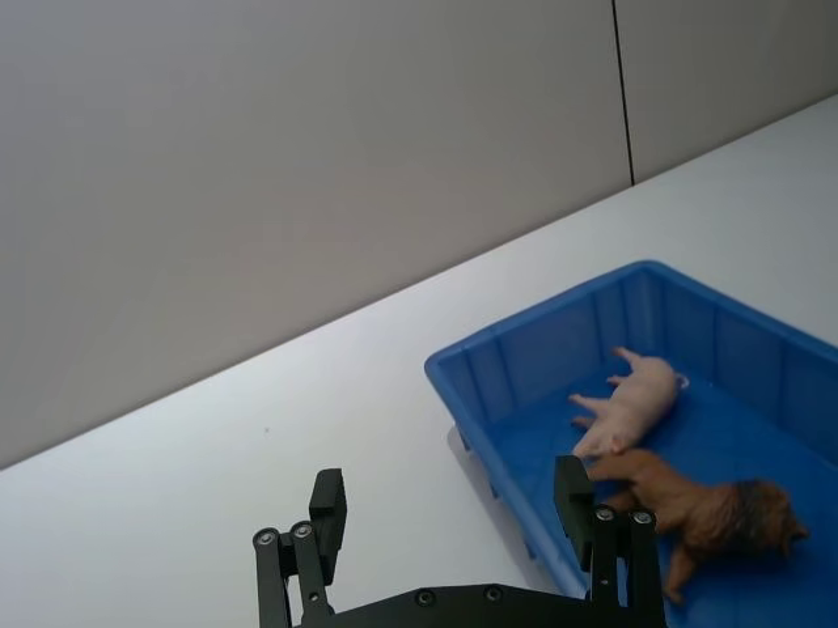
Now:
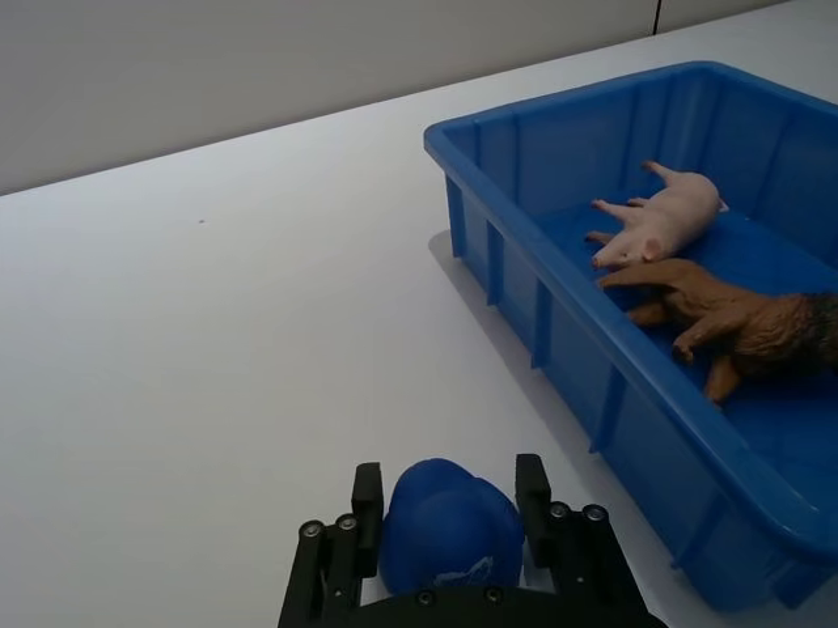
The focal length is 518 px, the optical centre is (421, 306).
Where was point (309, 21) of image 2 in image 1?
[337, 240]
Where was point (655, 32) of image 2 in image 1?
[633, 182]
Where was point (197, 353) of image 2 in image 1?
hidden
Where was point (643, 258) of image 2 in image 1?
[611, 450]
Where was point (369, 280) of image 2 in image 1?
[399, 478]
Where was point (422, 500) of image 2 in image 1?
out of view
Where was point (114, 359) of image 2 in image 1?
[207, 573]
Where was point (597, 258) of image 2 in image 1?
[576, 451]
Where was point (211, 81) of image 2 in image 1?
[265, 299]
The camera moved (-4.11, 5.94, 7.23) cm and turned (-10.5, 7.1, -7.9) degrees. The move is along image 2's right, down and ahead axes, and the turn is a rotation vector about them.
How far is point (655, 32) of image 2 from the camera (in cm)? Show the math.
Same point in image 1: (633, 182)
Lens distortion: small
With the camera's turn undone = (633, 182) rotated by (10.5, -7.1, 7.9) degrees = (593, 111)
Parallax in y = 111 - 32 = 79 px
Pixels from centre = 111 - 306 = -195 px
Depth = (focal length * move down - pixels from centre * move ahead) / parallax = (518 * 5.94 - (-195) * 7.23) / 79 = (3076.92 - (-1409.85)) / 79 = 4486.77 / 79 = 56.8 cm
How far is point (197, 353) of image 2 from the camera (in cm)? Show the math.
Same point in image 1: hidden, so can't triangulate
Estimated depth: about 25.1 cm
